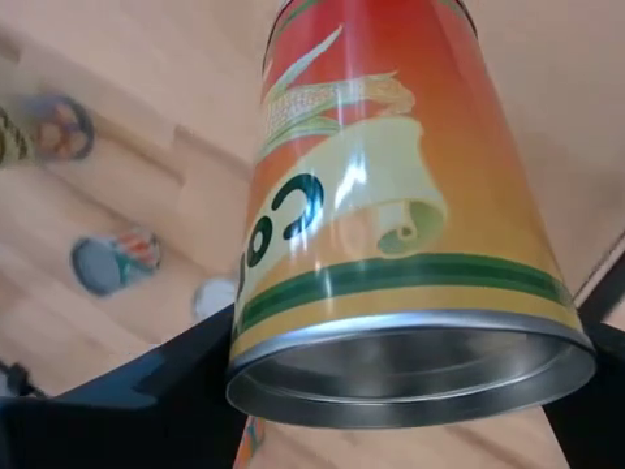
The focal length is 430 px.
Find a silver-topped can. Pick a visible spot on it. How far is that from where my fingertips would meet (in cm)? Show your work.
Where the fingertips would meet: pixel (399, 310), depth ≈ 10.9 cm
Silver-topped can: pixel (18, 129), depth ≈ 37.0 cm
Ahead = object depth − fingertip depth = 37.0 − 10.9 = 26.1 cm
Right of the fingertips ≈ -30.9 cm
Down from the fingertips ≈ -11.4 cm
Straight-line distance = √(ahead² + right² + down²) = √(26.1² + (-30.9)² + (-11.4)²) = 42.0 cm
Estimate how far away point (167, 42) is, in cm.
39.5
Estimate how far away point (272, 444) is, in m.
0.49
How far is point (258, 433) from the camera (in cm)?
47.1
